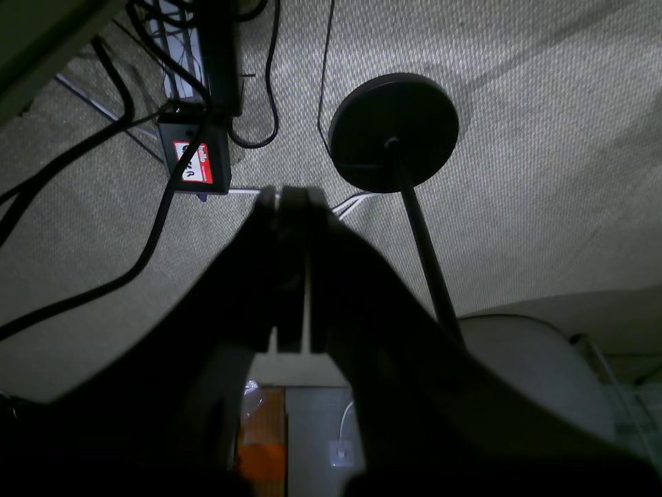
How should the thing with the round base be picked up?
Grip its thin pole gently.
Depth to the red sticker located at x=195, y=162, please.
22.3 in, roughly.
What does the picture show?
A dark gripper hangs over a grey fabric-like surface with a round black base on a thin pole, black cables and a dark box with a red and white label.
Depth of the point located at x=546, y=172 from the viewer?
The point located at x=546, y=172 sits about 29.1 in away.
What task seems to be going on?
No clear task can be made out, as the gripper isn't visibly holding anything.
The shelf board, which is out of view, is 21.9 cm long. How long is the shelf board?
21.9 cm
